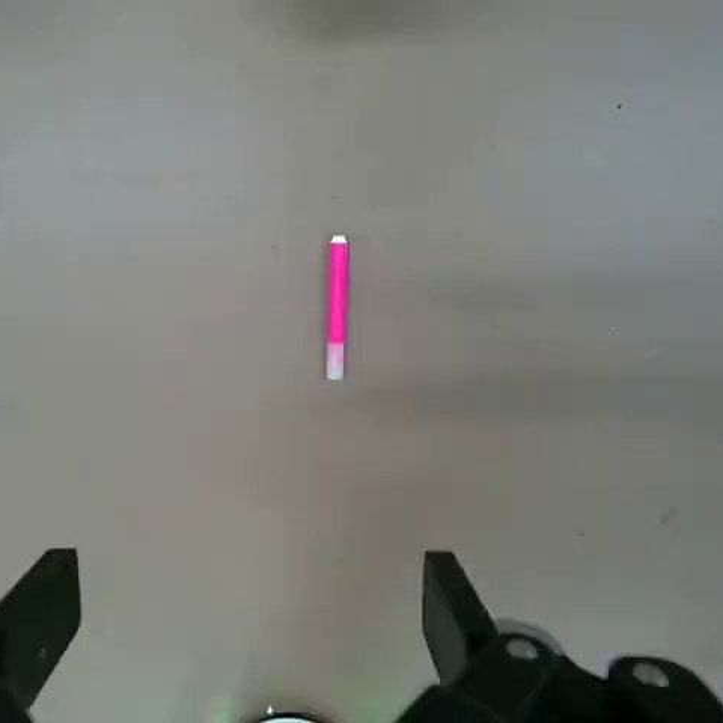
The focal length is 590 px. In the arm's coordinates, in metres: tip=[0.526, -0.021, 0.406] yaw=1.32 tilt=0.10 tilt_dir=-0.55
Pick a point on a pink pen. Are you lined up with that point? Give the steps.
Pink pen: pixel (336, 305)
Where the gripper would land: (296, 329)
Error right in the picture ≈ 0.037 m
Error up in the picture ≈ 0.024 m
Picture right, in the arm's axes = (cos(yaw), sin(yaw)) = (cos(1.32), sin(1.32)) = (0.248, 0.969)
Picture up, in the arm's axes = (-sin(yaw), cos(yaw)) = (-0.969, 0.248)
Move = error right × picture right + error up × picture up = 0.037 × (0.248, 0.969) + 0.024 × (-0.969, 0.248) = (-0.014, 0.042) m
Target = tip + move = (0.526, -0.021) + (-0.014, 0.042) = (0.512, 0.021) m
Length of the move = √((-0.014)² + 0.042²) = 0.044 m
Lined up (within 0.02 m)? 0.044 ≥ 0.02, so no
